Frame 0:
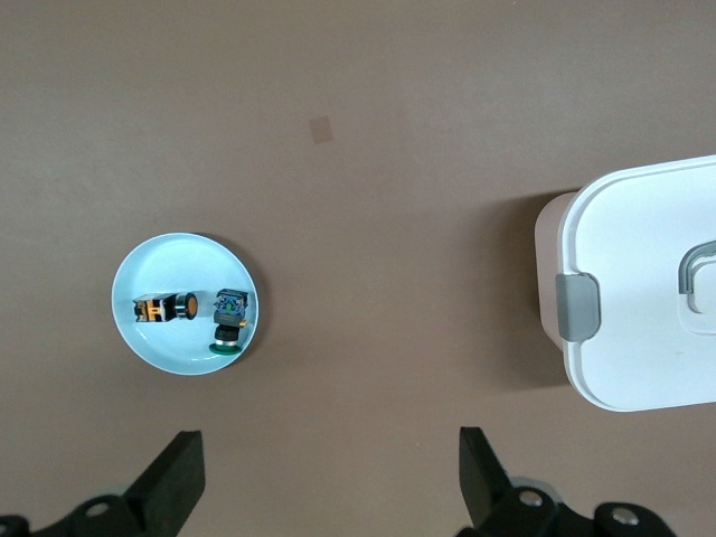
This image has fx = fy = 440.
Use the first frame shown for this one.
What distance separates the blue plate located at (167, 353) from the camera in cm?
56.8 cm
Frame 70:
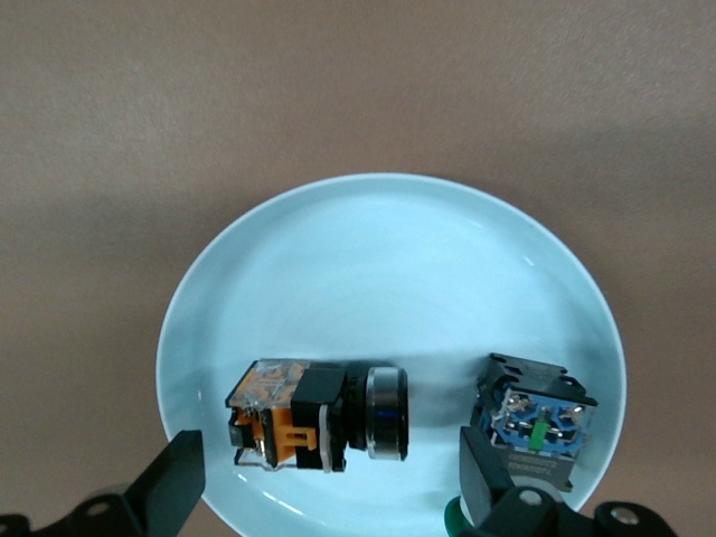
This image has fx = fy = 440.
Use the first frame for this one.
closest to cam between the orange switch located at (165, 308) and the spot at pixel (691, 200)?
the spot at pixel (691, 200)
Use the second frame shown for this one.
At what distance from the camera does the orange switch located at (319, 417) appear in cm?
15.4 cm
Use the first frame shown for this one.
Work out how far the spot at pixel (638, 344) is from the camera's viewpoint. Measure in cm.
40.7 cm
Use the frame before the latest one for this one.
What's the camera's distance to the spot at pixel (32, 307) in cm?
56.0 cm
